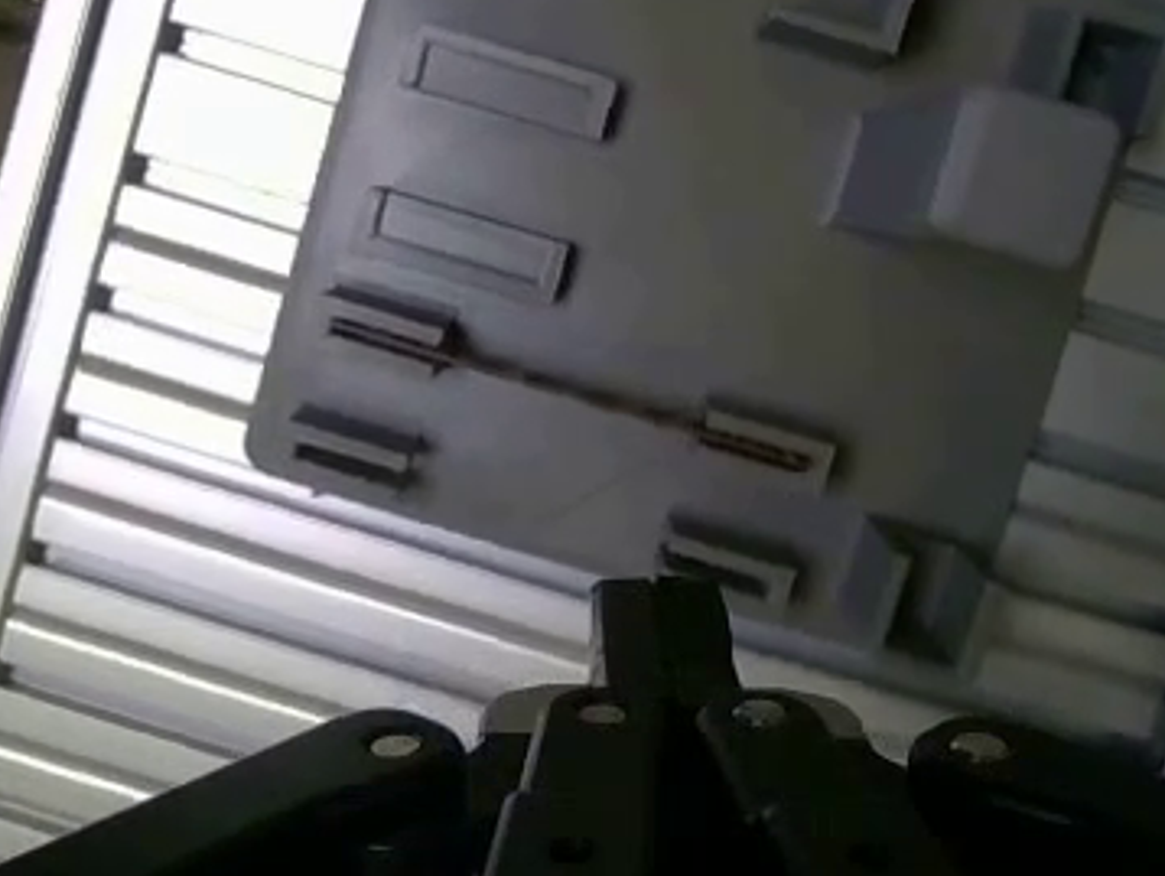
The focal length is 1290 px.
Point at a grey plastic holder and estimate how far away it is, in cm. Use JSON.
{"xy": [626, 310], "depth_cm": 36.6}
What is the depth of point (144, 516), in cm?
38.3
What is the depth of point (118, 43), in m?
0.37
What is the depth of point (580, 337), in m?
0.37
